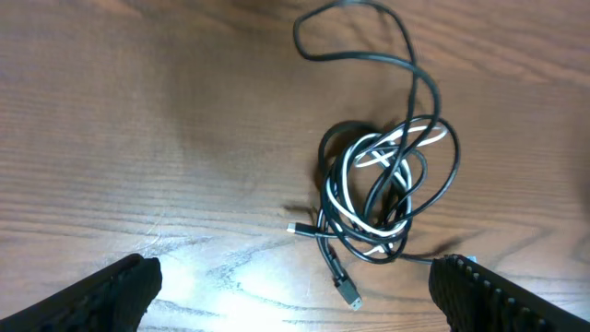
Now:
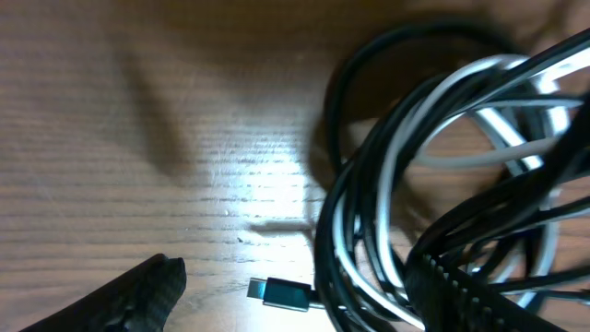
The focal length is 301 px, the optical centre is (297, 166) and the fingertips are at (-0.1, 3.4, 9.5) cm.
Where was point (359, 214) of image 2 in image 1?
[336, 183]
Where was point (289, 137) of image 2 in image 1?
[303, 165]
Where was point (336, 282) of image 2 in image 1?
[328, 214]
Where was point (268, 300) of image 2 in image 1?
[297, 230]
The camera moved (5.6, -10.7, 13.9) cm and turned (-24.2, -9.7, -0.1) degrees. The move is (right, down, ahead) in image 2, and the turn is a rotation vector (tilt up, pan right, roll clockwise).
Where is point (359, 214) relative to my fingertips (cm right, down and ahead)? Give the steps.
Match in image 1: (336, 183)
Lens distortion: small
With the camera's turn undone = (336, 183) rotated by (24.2, 9.7, 0.1) degrees = (395, 48)
Shift in y = 48 - 214 = -166 px
Pixels from centre = 48 - 166 = -118 px
Depth = (focal length · move down - pixels from centre · move ahead) / shift = (301 · (-10.7) - (-118) · 13.9) / (-166) = (-3220.7 - (-1640.2)) / (-166) = -1580.5 / (-166) = 9.5 cm
Right of the camera = (x - centre x) · depth / focal length = (359 - 297) · 9.5 / 301 = 2.0 cm
Down from the camera = (y - centre y) · depth / focal length = (214 - 166) · 9.5 / 301 = 1.5 cm
From the fingertips = (right, down, depth) - fingertips = (2.0, 1.5, 9.5) - (-0.1, 3.4, 9.5) = (2.1, -1.9, 0.0) cm
Between the fingers? maybe
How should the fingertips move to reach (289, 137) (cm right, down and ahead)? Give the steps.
Match in image 1: (303, 165)
Lens distortion: small
With the camera's turn undone = (303, 165) rotated by (24.2, 9.7, 0.1) degrees = (359, 28)
Shift in y = 28 - 137 = -109 px
Pixels from centre = 28 - 166 = -138 px
Depth = (focal length · move down - pixels from centre · move ahead) / shift = (301 · (-10.7) - (-138) · 13.9) / (-109) = (-3220.7 - (-1918.2)) / (-109) = -1302.5 / (-109) = 11.9 cm
Right of the camera = (x - centre x) · depth / focal length = (289 - 297) · 11.9 / 301 = -0.3 cm
Down from the camera = (y - centre y) · depth / focal length = (137 - 166) · 11.9 / 301 = -1.1 cm
From the fingertips = (right, down, depth) - fingertips = (-0.3, -1.1, 11.9) - (-0.1, 3.4, 9.5) = (-0.2, -4.5, 2.4) cm
Between the fingers? no
